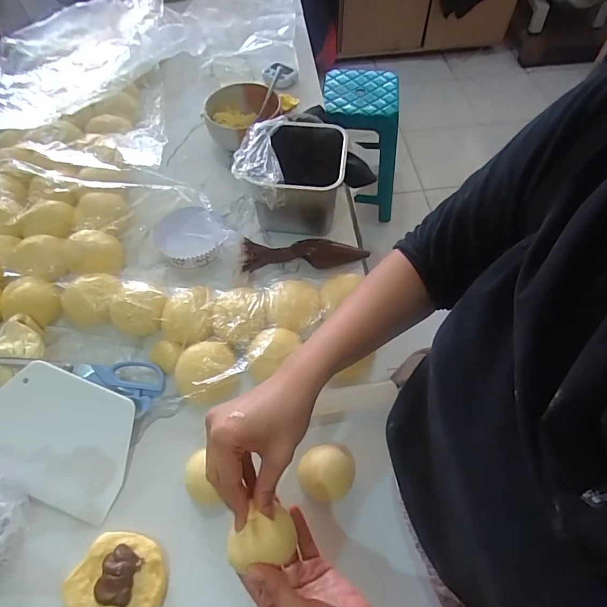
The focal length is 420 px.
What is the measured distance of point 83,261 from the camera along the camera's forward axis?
0.569m

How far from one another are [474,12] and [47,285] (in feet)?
7.570

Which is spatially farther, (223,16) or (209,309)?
(223,16)

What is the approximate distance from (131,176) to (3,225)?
19.1cm

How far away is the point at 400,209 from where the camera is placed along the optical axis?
1.739 meters

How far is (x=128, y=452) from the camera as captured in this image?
47.5 cm

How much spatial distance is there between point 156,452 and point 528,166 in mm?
452

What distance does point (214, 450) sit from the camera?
307 mm

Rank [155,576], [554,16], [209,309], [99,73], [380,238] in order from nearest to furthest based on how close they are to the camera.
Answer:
[155,576], [209,309], [99,73], [380,238], [554,16]

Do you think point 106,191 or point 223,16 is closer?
point 106,191

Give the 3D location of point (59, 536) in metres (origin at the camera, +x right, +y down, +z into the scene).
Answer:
(-0.256, 0.245, 0.443)

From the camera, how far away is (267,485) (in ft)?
1.063

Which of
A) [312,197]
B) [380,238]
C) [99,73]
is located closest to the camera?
[312,197]

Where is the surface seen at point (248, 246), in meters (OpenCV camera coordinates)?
(-0.076, -0.079, 0.577)

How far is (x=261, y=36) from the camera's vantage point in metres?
0.897

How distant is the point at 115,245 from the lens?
0.586m

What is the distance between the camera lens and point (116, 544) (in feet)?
1.394

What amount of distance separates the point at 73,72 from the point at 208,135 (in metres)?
0.285

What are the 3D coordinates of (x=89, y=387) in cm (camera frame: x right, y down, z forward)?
(-24.7, 9.7, 48.4)

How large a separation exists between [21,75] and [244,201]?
0.518 m

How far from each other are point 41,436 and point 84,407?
0.053 meters

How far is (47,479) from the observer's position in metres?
0.453

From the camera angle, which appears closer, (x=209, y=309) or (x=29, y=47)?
(x=209, y=309)
